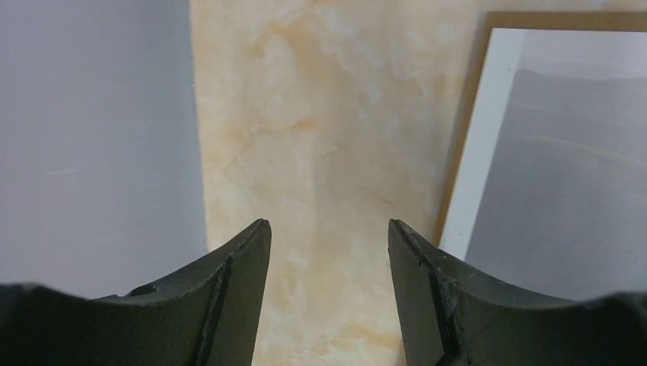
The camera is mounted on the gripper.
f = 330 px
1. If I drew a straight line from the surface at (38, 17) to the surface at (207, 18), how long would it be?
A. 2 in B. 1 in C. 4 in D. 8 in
C.
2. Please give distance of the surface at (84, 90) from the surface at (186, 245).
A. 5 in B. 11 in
A.
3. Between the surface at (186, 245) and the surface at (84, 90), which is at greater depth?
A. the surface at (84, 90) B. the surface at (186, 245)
B.
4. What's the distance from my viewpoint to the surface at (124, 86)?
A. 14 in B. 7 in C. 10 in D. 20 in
C.
